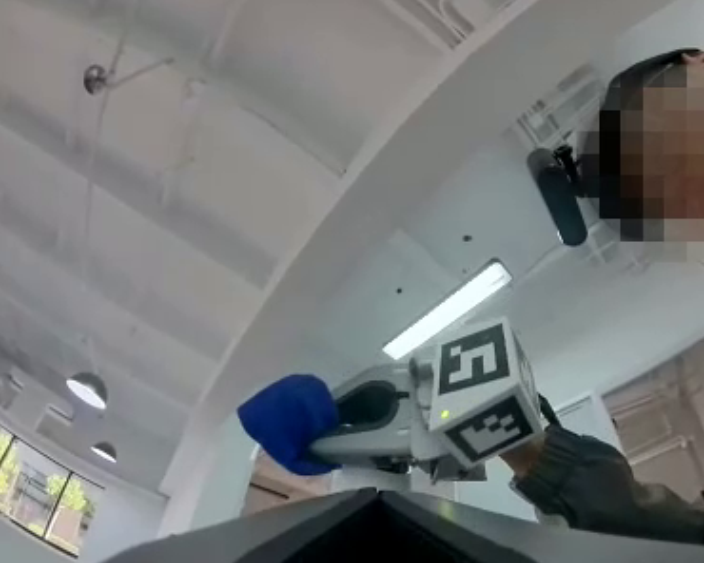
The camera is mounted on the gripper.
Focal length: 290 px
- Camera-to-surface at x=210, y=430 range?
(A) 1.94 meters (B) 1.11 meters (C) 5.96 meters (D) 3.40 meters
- A
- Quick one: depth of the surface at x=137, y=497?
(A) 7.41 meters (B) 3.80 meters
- B
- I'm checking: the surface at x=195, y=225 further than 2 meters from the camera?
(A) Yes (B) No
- A
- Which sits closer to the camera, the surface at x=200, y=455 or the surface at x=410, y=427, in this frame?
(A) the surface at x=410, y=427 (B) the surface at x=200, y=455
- A
